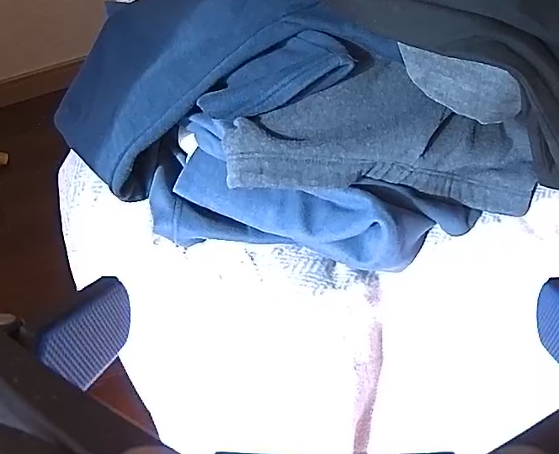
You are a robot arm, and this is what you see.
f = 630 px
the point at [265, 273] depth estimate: 20.7 inches
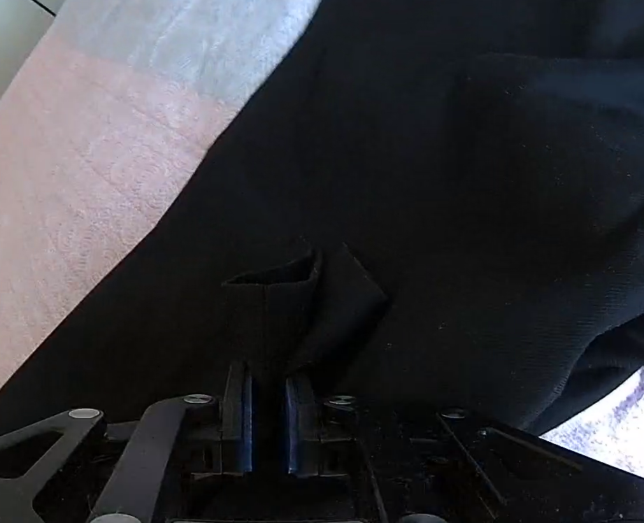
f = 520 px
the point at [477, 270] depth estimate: 5.6 inches
